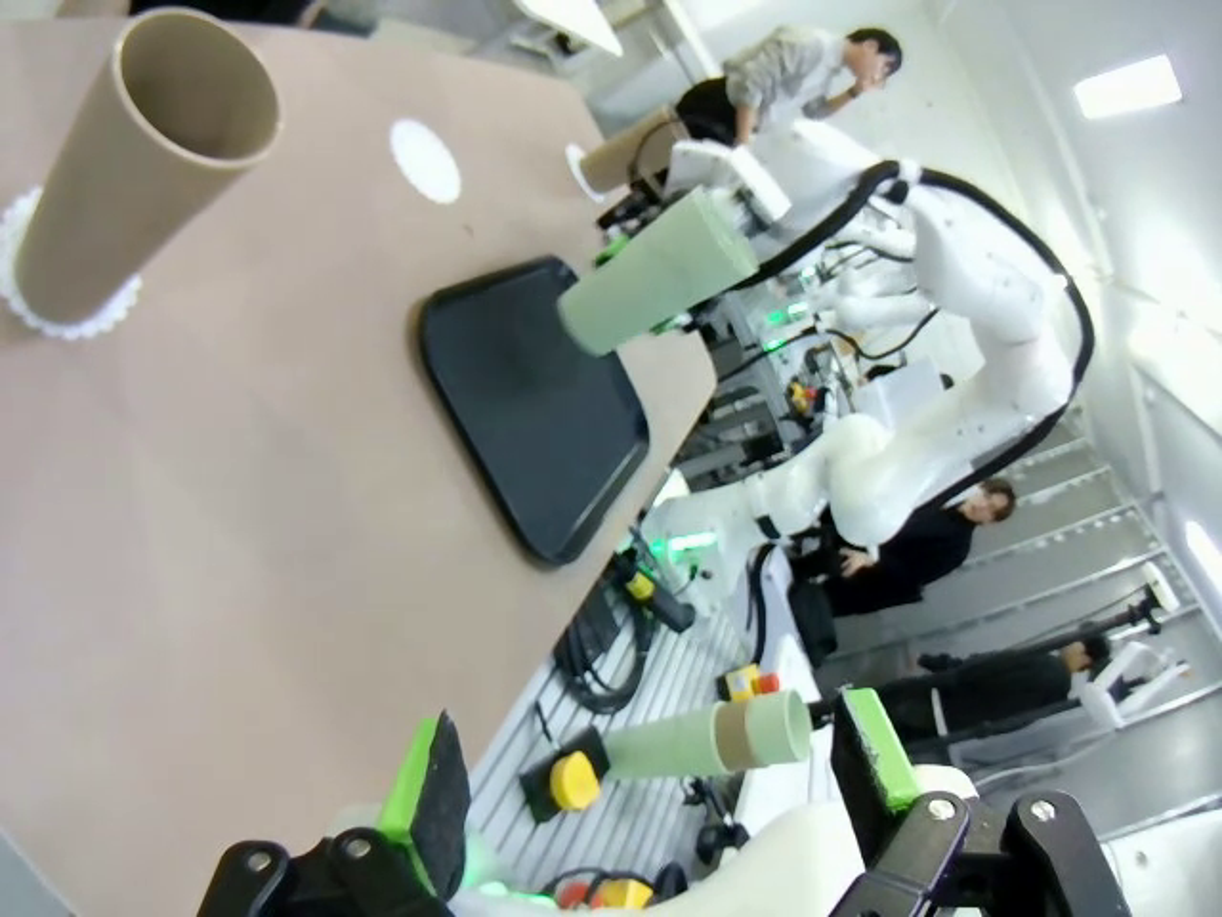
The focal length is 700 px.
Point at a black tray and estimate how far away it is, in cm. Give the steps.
Pixel: (548, 415)
Endpoints: (476, 278), (602, 515)
Apparent span = √((602 - 476)² + (515 - 278)²) = 268 px
Actual span ≈ 26.2 cm
Distance = focal length × actual span / apparent span = 700 × 26.2 / 268 = 68.4 cm
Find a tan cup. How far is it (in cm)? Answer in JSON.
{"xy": [180, 113], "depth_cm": 25.5}
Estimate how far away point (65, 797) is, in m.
0.214
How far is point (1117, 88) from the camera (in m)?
2.555
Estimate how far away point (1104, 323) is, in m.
3.848
